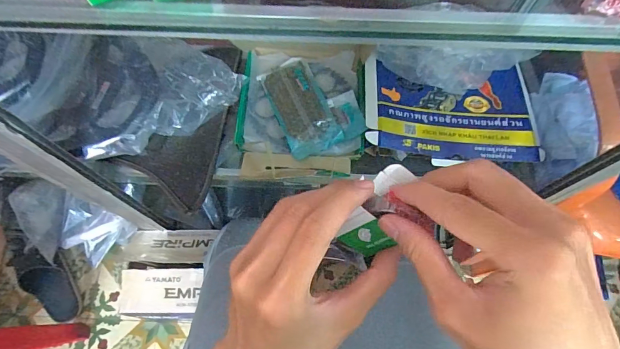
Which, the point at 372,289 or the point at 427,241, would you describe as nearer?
the point at 427,241

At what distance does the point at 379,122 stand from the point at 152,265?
58.5cm

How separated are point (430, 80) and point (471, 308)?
48.4 centimetres

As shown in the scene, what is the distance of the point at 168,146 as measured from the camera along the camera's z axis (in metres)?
0.637

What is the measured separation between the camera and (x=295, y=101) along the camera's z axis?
2.112ft

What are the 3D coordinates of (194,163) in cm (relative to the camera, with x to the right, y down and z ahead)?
(-20.6, -2.0, 63.5)

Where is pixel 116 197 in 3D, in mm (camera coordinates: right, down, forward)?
(-348, 41, 637)

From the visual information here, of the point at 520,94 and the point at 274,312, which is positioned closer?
the point at 274,312

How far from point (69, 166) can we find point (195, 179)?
0.610ft

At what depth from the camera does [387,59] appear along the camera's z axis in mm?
639

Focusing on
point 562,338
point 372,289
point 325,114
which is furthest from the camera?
point 325,114

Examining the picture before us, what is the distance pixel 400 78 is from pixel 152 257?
65.1cm

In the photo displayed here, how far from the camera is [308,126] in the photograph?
0.631 m

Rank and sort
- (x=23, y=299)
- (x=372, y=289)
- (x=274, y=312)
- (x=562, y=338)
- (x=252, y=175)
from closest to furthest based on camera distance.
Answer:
(x=562, y=338) < (x=274, y=312) < (x=372, y=289) < (x=252, y=175) < (x=23, y=299)

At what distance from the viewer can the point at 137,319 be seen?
0.922m

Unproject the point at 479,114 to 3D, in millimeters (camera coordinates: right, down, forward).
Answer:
(294, -105, 616)

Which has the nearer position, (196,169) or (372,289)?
(372,289)

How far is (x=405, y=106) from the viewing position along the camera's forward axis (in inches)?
24.06

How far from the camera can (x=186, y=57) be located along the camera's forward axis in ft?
2.003

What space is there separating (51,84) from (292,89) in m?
0.427

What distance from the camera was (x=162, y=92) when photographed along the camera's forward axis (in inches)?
23.15

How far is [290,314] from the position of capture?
19.0 cm

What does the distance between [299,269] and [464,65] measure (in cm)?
55.3
